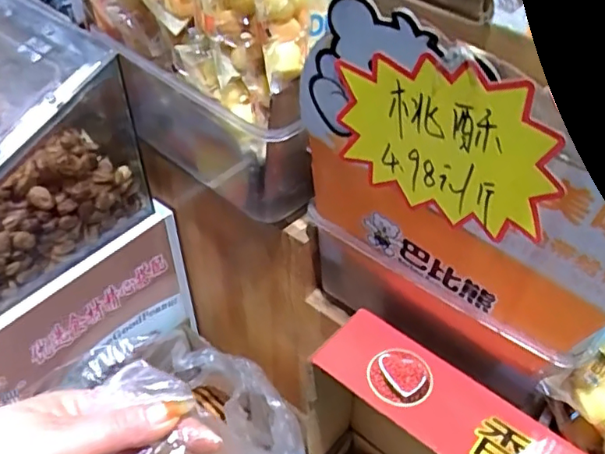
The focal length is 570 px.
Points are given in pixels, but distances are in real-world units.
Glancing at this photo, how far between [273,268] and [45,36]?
0.370 metres

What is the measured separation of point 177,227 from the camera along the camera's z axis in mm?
806

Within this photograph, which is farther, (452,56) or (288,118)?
(288,118)

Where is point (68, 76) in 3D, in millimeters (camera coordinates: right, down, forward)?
(-252, -162, 615)

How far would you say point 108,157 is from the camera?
77.2 cm

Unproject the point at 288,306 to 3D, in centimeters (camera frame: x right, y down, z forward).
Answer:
(-1.7, 10.1, 72.6)

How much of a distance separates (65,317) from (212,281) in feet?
0.711

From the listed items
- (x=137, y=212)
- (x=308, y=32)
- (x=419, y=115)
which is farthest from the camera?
(x=137, y=212)

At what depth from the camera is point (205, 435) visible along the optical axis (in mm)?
304

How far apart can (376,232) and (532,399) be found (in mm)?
223

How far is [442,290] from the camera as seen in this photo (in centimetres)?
51.9

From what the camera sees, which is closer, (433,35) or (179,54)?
(433,35)

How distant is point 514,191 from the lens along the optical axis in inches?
14.39

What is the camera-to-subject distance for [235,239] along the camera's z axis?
0.707 m

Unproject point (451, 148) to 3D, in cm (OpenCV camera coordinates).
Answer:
(10.1, -5.3, 38.6)

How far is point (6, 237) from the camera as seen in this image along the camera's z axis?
0.623m

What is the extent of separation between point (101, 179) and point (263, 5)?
13.51 inches

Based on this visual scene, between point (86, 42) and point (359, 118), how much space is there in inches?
14.54

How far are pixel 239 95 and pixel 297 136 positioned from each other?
74 millimetres

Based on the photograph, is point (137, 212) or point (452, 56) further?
point (137, 212)

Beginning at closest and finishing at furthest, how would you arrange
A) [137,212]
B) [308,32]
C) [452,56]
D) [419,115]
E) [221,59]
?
1. [452,56]
2. [419,115]
3. [308,32]
4. [221,59]
5. [137,212]

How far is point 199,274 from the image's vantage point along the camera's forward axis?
859 mm

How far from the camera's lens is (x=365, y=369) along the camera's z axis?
543 mm
